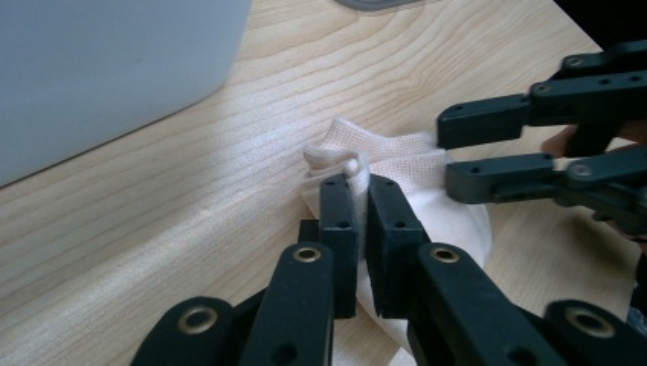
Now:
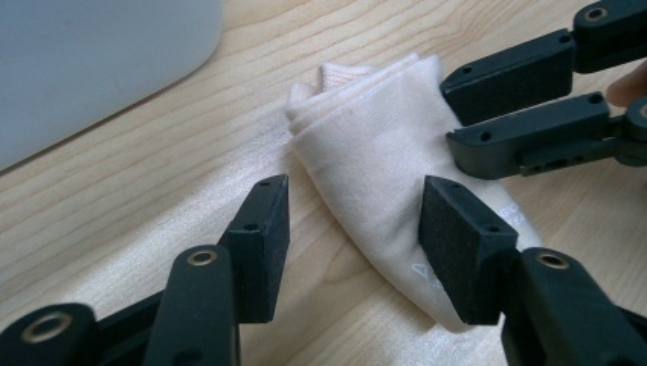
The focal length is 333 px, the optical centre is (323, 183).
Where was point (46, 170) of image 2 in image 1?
[67, 177]
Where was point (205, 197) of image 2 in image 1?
[217, 211]
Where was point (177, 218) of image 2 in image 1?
[194, 229]
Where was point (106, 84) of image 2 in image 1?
[140, 105]
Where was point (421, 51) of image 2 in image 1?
[390, 99]
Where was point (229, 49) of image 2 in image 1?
[235, 79]
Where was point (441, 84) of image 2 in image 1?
moved
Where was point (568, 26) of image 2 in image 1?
[494, 91]
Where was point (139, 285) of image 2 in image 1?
[161, 288]
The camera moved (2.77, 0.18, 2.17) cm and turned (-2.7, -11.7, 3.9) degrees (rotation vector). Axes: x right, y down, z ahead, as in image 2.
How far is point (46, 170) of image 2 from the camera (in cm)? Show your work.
In image 1: (67, 177)
Lens distortion: small
Corrected for the turn = (67, 177) rotated by (2.7, 11.7, -3.9) degrees = (161, 176)
Shift in x = 161 − 46 = 115 px
Pixels from centre = 161 − 323 = -162 px
Depth = (focal length × move right − pixels from centre × move ahead) ÷ shift = (333 × 2.77 − (-162) × 2.17) ÷ 115 = (922.41 − (-351.54)) ÷ 115 = 1273.95 ÷ 115 = 11.1 cm
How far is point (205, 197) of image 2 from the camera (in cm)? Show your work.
In image 1: (217, 211)
Lens distortion: small
Corrected for the turn = (217, 211) rotated by (2.7, 11.7, -3.9) degrees = (290, 199)
Shift in x = 290 − 205 = 85 px
Pixels from centre = 290 − 323 = -33 px
Depth = (focal length × move right − pixels from centre × move ahead) ÷ shift = (333 × 2.77 − (-33) × 2.17) ÷ 85 = (922.41 − (-71.61)) ÷ 85 = 994.02 ÷ 85 = 11.7 cm
